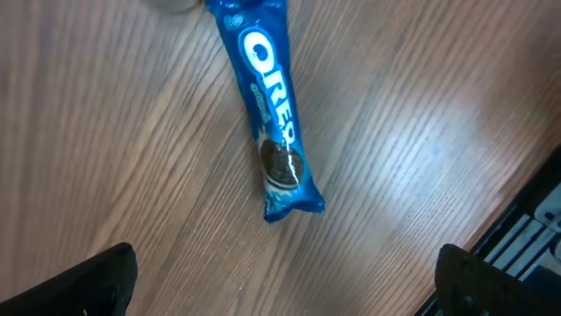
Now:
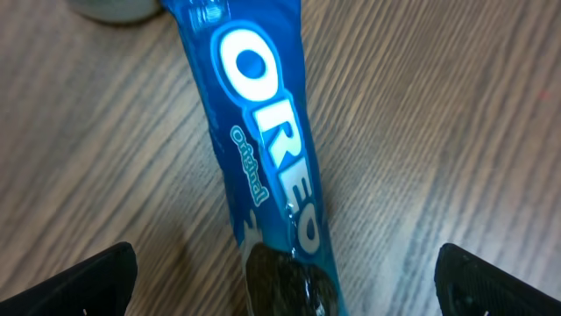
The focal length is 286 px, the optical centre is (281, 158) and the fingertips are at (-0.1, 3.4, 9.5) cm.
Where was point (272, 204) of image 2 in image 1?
[272, 122]
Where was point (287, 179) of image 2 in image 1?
[279, 110]
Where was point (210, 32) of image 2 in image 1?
[237, 33]
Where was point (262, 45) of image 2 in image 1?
[266, 41]
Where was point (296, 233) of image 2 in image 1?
[283, 134]
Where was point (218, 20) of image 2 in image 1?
[241, 25]
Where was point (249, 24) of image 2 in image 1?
[258, 28]
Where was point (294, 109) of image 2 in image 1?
[283, 75]
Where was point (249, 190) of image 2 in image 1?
[261, 115]
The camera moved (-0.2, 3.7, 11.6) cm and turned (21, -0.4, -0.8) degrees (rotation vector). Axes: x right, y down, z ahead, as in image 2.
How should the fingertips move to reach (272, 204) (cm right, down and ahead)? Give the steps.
Same point in image 1: (272, 122)
Lens distortion: small
Without the rotation = (272, 122) rotated by (-21, 0.4, 0.8) degrees = (274, 228)
Shift in y = 228 − 204 = 24 px
Pixels from centre = 228 − 158 = 70 px
Depth = (focal length × move down − pixels from centre × move ahead) ÷ shift = (286 × 3.7 − 70 × 11.6) ÷ 24 = (1058.2 − 812) ÷ 24 = 246.2 ÷ 24 = 10.3 cm
Right of the camera = (x − centre x) × depth ÷ focal length = (272 − 281) × 10.3 ÷ 286 = -0.3 cm
Down from the camera = (y − centre y) × depth ÷ focal length = (204 − 158) × 10.3 ÷ 286 = 1.7 cm
From the fingertips = (right, down, depth) − fingertips = (-0.3, 1.7, 10.3) − (-0.1, 3.4, 9.5) = (-0.2, -1.7, 0.8) cm
Between the fingers? maybe
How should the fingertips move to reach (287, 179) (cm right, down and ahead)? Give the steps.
Same point in image 1: (279, 110)
Lens distortion: small
Without the rotation = (279, 110) rotated by (-21, 0.4, 0.8) degrees = (281, 216)
Shift in y = 216 − 179 = 37 px
Pixels from centre = 216 − 158 = 58 px
Depth = (focal length × move down − pixels from centre × move ahead) ÷ shift = (286 × 3.7 − 58 × 11.6) ÷ 37 = (1058.2 − 672.8) ÷ 37 = 385.4 ÷ 37 = 10.4 cm
Right of the camera = (x − centre x) × depth ÷ focal length = (287 − 281) × 10.4 ÷ 286 = 0.2 cm
Down from the camera = (y − centre y) × depth ÷ focal length = (179 − 158) × 10.4 ÷ 286 = 0.8 cm
From the fingertips = (right, down, depth) − fingertips = (0.2, 0.8, 10.4) − (-0.1, 3.4, 9.5) = (0.3, -2.6, 0.9) cm
Between the fingers? no
